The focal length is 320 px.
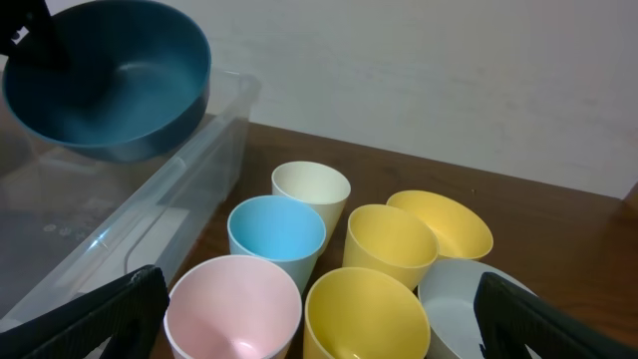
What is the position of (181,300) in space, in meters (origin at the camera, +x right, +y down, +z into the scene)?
(-0.082, 0.074, 0.196)

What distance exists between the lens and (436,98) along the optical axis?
1.824ft

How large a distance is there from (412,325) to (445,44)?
457 millimetres

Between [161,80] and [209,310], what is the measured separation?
25.5cm

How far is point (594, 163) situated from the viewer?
577 mm

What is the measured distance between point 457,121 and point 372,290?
43.9cm

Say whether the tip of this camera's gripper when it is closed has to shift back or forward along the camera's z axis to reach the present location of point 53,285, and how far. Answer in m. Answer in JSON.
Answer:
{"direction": "forward", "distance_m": 0.034}

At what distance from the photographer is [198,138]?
0.800ft

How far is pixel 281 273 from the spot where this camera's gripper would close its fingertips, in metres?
0.12

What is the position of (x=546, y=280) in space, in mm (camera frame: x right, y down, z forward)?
(270, 120, 375)

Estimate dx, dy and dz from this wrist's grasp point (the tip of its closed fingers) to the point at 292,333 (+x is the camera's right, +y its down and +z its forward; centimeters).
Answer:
(-1.2, 4.9, 7.9)

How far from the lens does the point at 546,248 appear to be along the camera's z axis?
0.43 metres

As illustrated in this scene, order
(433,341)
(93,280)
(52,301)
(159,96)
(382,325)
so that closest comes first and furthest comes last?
(52,301) → (93,280) → (382,325) → (433,341) → (159,96)

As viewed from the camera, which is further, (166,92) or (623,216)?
(623,216)

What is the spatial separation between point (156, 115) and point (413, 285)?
304 millimetres

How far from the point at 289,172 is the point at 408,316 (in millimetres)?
180

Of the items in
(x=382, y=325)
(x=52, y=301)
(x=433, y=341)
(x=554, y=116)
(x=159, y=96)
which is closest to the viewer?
(x=52, y=301)

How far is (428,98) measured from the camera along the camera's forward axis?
55.7 cm

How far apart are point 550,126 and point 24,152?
2.543 ft

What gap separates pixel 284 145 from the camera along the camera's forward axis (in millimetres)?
562

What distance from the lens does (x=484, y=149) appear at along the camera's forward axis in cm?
59.0

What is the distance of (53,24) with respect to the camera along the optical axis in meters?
0.28

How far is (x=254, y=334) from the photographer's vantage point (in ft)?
0.80

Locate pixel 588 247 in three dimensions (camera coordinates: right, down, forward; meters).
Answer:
(0.383, 0.098, 0.450)

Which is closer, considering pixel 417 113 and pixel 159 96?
pixel 159 96

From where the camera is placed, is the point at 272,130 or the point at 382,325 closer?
the point at 382,325

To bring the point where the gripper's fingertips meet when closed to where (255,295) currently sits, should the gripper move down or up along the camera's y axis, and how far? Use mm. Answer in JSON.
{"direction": "down", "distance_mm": 48}
